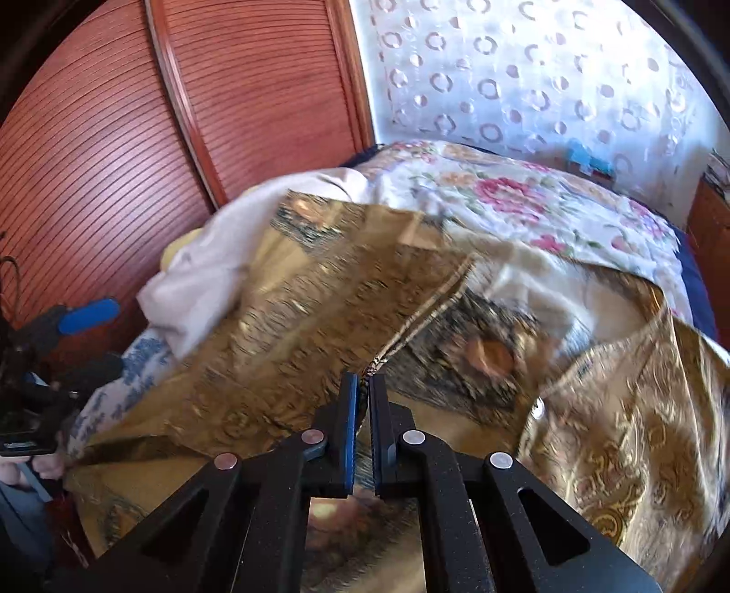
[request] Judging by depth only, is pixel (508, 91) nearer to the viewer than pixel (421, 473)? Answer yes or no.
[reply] no
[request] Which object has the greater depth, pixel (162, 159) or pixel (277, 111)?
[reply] pixel (277, 111)
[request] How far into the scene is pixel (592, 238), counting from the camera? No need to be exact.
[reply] 53cm
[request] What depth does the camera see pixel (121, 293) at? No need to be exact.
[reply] 54cm
